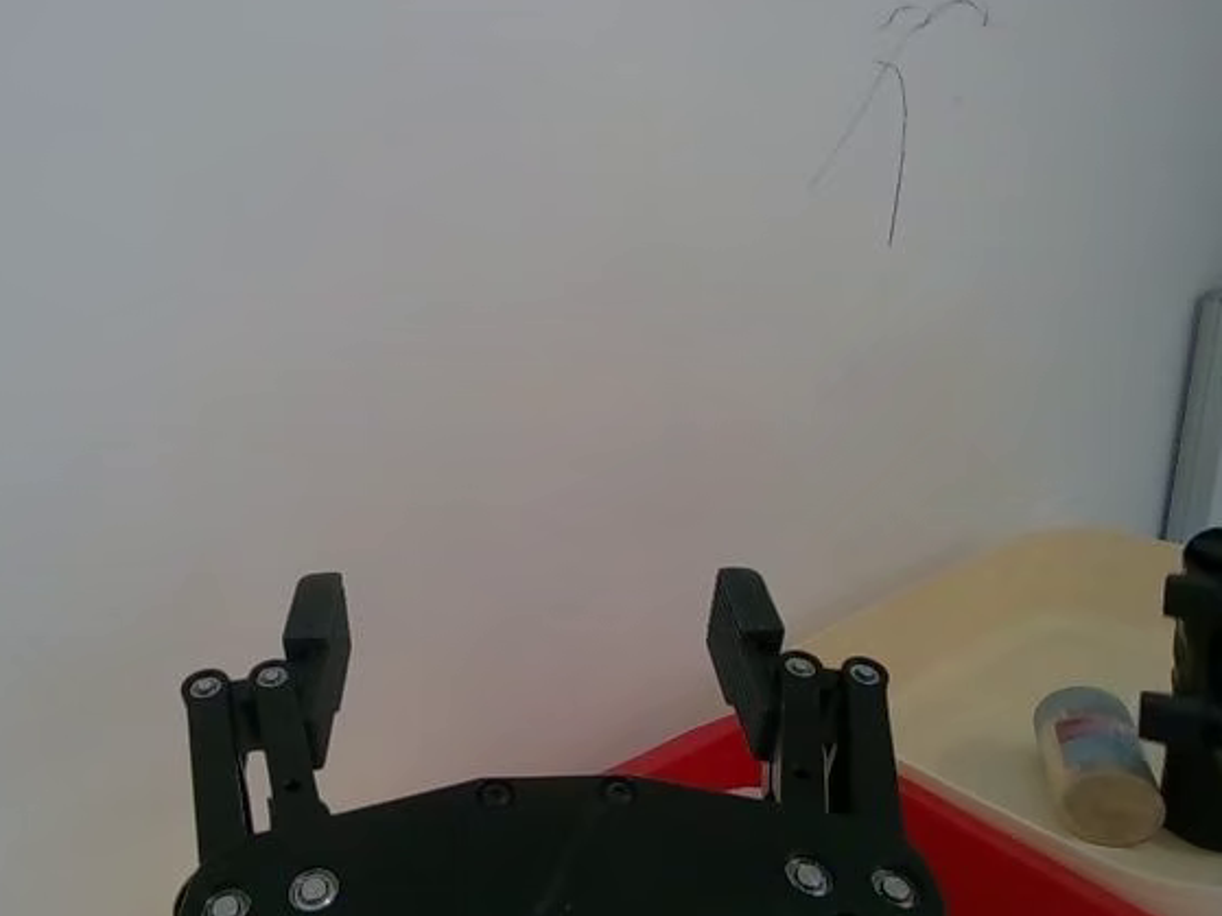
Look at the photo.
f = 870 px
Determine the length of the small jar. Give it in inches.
Probably 3.7 inches.

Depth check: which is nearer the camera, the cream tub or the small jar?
That's the small jar.

